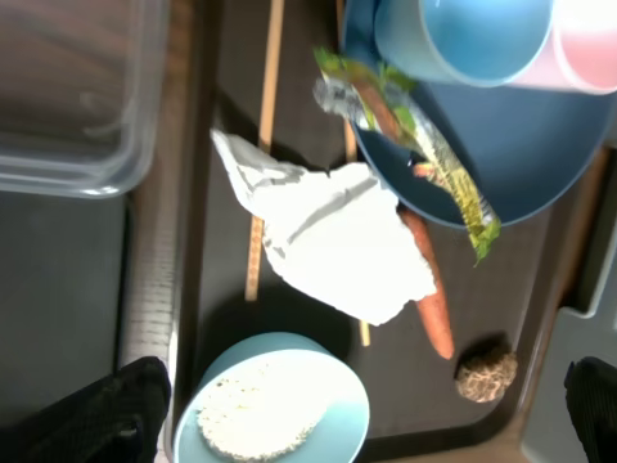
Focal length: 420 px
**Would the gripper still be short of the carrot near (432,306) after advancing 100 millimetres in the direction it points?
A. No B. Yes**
B

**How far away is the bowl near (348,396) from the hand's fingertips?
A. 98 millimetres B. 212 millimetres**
B

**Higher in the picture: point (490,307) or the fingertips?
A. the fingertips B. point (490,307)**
B

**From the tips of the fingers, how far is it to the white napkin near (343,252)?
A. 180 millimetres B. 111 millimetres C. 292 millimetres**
A

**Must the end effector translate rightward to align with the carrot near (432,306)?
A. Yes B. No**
A

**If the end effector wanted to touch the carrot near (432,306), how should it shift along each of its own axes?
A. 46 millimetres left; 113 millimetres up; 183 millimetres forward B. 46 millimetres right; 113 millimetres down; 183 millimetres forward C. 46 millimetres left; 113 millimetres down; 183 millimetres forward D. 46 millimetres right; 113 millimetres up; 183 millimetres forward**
B

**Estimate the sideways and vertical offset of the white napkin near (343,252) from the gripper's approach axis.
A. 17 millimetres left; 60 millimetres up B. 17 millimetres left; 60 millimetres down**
B

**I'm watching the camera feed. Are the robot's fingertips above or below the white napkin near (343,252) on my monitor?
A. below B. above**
A

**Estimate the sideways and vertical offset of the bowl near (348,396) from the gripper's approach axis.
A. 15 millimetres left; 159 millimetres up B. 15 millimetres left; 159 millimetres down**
B

